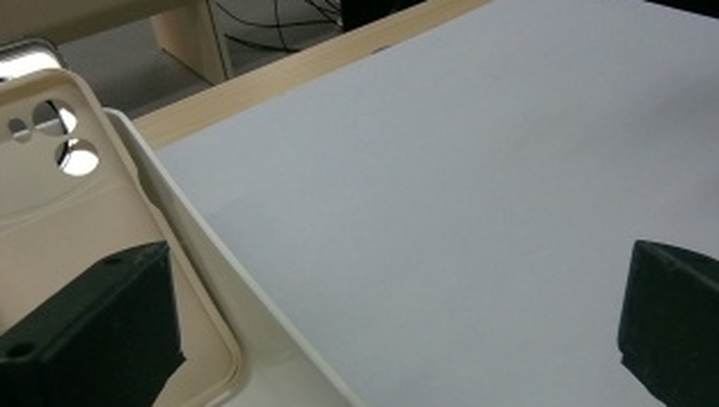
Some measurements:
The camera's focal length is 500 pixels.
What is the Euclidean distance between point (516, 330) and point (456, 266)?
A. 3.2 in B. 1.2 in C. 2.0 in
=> C.
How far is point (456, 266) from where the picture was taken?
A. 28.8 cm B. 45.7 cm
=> A.
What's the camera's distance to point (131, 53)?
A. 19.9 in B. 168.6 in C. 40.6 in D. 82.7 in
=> D.
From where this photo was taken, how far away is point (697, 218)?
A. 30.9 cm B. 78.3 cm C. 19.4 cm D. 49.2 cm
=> A.
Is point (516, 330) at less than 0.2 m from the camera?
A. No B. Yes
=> A.
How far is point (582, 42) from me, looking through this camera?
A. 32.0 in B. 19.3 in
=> B.
